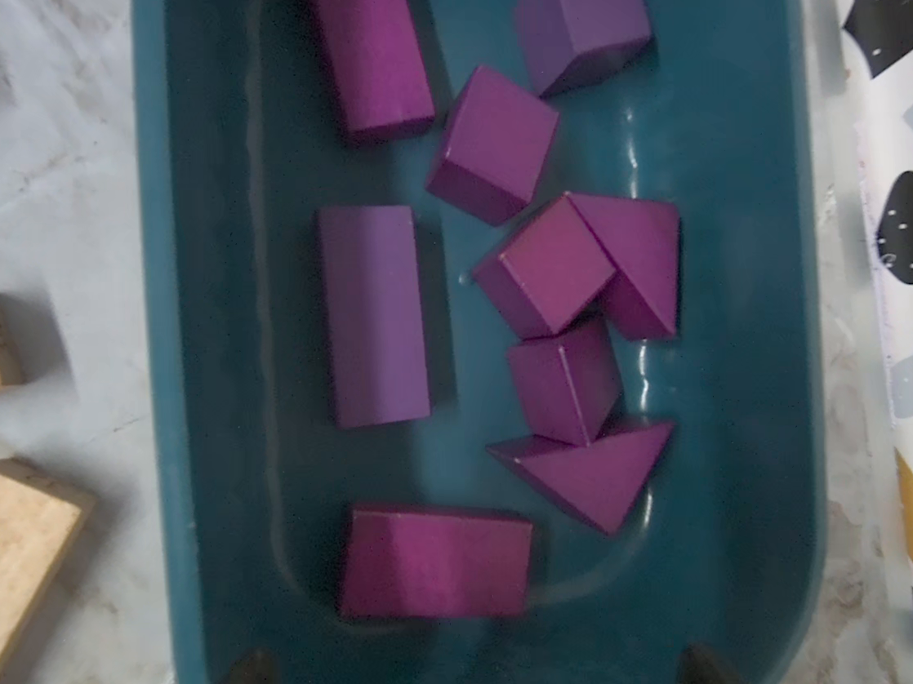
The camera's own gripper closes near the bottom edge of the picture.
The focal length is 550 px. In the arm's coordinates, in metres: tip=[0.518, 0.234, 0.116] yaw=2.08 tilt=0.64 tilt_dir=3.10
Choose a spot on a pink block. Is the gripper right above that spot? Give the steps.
Pink block: pixel (434, 561)
Going straight down, the gripper lands at: (393, 560)
Offset right in the picture ~ 0.012 m
Offset up in the picture ~ -0.001 m
Picture right, in the arm's axes = (cos(yaw), sin(yaw)) = (cos(2.08), sin(2.08)) = (-0.487, 0.873)
Picture up, in the arm's axes = (-sin(yaw), cos(yaw)) = (-0.873, -0.487)
Move = offset right * picture right + offset up * picture up = 0.012 * (-0.487, 0.873) + (-0.001) * (-0.873, -0.487) = (-0.005, 0.011) m
Target = tip + move = (0.518, 0.234) + (-0.005, 0.011) = (0.513, 0.245) m
Length of the move = sqrt((-0.005)**2 + 0.011**2) = 0.012 m
Lined up (within 0.02 m)? 0.012 < 0.02, so yes
